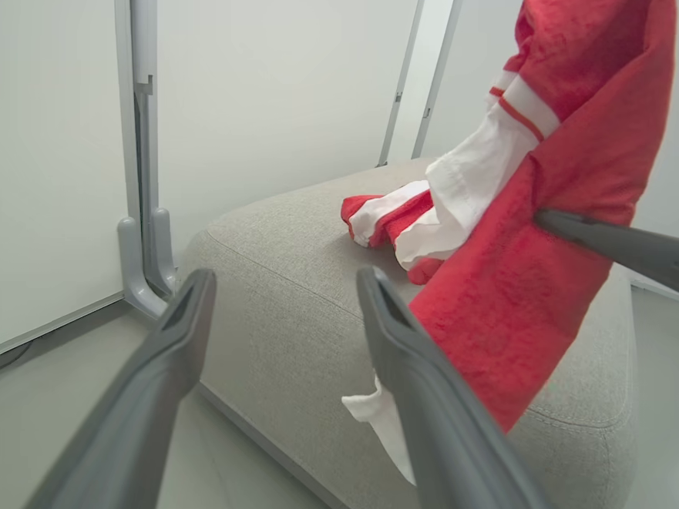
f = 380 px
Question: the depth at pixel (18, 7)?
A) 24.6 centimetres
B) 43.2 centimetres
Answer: B

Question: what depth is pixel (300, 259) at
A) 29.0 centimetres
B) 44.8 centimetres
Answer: B

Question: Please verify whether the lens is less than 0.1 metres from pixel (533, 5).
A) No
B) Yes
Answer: A

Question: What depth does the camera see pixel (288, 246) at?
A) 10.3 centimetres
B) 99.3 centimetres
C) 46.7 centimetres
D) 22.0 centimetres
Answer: C

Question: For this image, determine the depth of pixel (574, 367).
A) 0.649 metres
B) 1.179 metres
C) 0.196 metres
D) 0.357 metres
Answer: D

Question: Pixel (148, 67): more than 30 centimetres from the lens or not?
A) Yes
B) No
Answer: A

